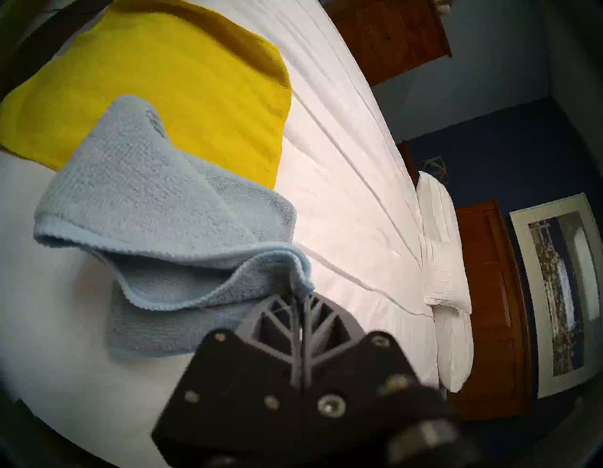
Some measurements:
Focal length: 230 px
(1) Camera distance of the bright yellow hand towel near 170,98 in mm?
Solution: 171 millimeters
(2) Camera distance of the spot at pixel 343,177 in mm?
Solution: 421 millimeters
(3) Camera distance of the spot at pixel 319,69 in mm?
Solution: 423 millimeters
(4) Camera distance of the spot at pixel 260,24 in mm?
Solution: 310 millimeters
(5) Camera distance of the spot at pixel 234,55 in mm?
Solution: 246 millimeters
(6) Camera distance of the spot at pixel 300,291 in mm?
Solution: 109 millimeters
(7) The spot at pixel 417,228 is how far from the camera in mm?
Solution: 1072 millimeters
(8) How far is the spot at pixel 519,282 from where the picture was taken in mm?
Solution: 1302 millimeters
